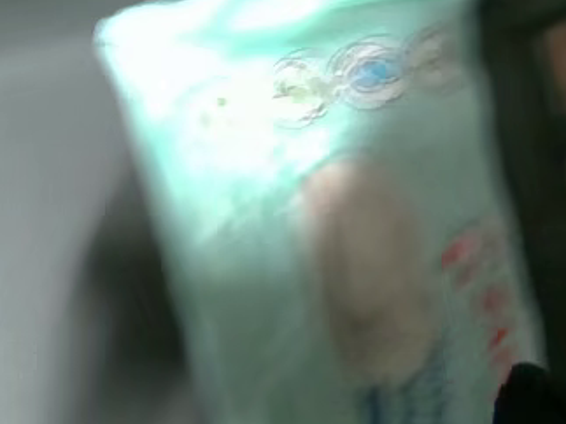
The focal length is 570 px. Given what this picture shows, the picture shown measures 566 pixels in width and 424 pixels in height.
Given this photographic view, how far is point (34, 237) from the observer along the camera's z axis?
0.13 meters

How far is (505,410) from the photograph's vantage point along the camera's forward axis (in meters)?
0.10

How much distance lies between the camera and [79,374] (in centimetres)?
13.0

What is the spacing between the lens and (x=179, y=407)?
0.14 metres

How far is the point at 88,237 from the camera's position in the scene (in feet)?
0.42

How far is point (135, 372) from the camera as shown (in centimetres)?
13.4

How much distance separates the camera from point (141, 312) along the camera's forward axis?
133mm

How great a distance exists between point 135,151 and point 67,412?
0.06m

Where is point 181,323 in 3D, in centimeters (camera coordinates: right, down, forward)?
(-2.5, 2.7, 13.6)

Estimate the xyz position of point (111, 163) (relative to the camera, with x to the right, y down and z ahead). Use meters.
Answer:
(-0.041, -0.011, 0.130)

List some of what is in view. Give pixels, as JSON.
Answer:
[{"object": "mint-green packet", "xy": [360, 230]}]

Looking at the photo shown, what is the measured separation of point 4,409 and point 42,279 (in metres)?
0.03

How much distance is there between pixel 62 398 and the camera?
130mm
